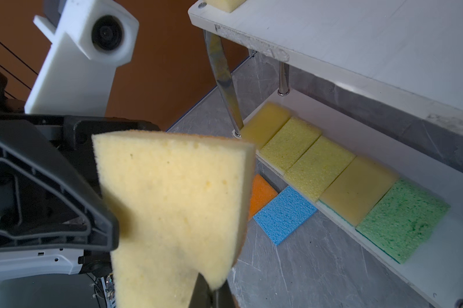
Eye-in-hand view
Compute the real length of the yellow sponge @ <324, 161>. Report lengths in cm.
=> About 12.0 cm.
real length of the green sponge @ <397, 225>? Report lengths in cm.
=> Maybe 11.7 cm.
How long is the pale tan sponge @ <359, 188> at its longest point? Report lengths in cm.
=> Maybe 11.7 cm.
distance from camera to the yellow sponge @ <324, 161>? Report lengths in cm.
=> About 39.6 cm from the camera.
